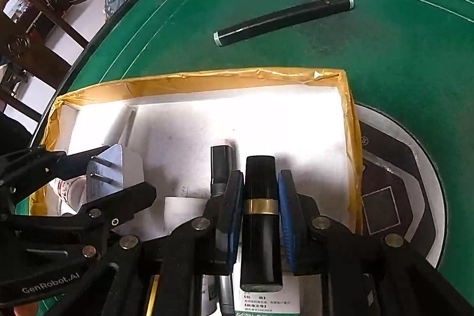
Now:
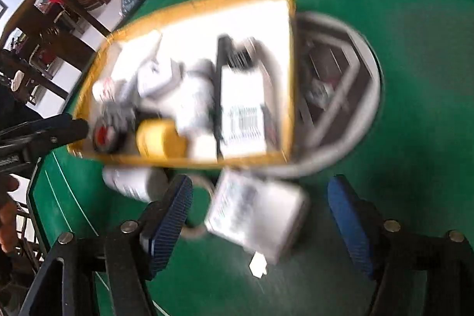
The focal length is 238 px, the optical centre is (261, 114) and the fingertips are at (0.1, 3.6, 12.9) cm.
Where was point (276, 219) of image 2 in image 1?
out of view
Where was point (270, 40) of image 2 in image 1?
[310, 161]
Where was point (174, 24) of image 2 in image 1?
[151, 97]
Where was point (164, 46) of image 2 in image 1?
[136, 125]
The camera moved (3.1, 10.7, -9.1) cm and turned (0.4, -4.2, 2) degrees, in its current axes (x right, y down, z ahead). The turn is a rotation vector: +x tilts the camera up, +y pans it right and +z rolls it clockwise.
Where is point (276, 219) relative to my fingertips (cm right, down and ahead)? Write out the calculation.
Match in image 1: out of view, so can't triangulate
Estimated depth ≈ 13.2 cm
Right of the camera ≈ 0.9 cm
Down from the camera ≈ 6.3 cm
From the fingertips = (right, down, depth) - fingertips = (0.9, 6.3, 13.2) - (0.1, 3.6, 12.9) = (0.8, 2.7, 0.3) cm
Is that point where the fingertips would close? no
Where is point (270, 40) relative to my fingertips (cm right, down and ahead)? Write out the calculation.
Match in image 1: (310, 161)
Lens distortion: small
With the camera's turn undone = (310, 161) rotated by (-0.4, 4.2, -2) degrees = (330, 162)
Parallax in y = 162 - 40 = 122 px
Pixels from centre = 162 - 114 = 48 px
Depth = (focal length · move down - pixels from centre · move ahead) / parallax = (238 · 10.7 - 48 · (-9.1)) / 122 = (2546.6 - (-436.8)) / 122 = 2983.4 / 122 = 24.5 cm
Right of the camera ≈ 1.0 cm
Down from the camera ≈ -7.8 cm
From the fingertips = (right, down, depth) - fingertips = (1.0, -7.8, 24.5) - (0.1, 3.6, 12.9) = (0.9, -11.4, 11.6) cm
Is that point where the fingertips would close? no
